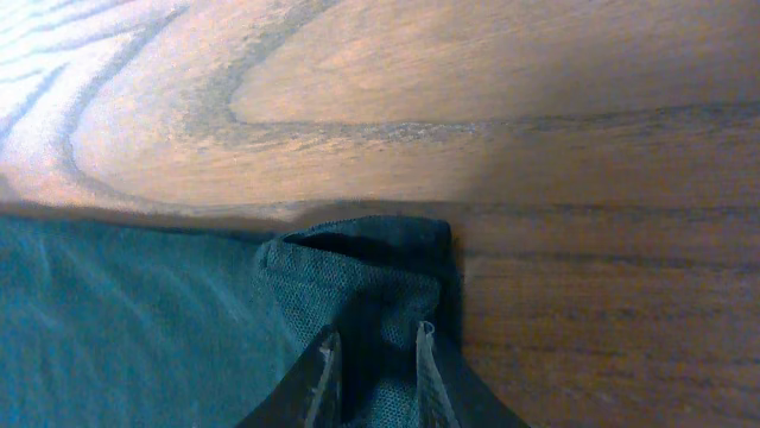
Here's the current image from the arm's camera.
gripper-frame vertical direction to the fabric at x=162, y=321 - Down.
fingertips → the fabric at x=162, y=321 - 0.097 metres.
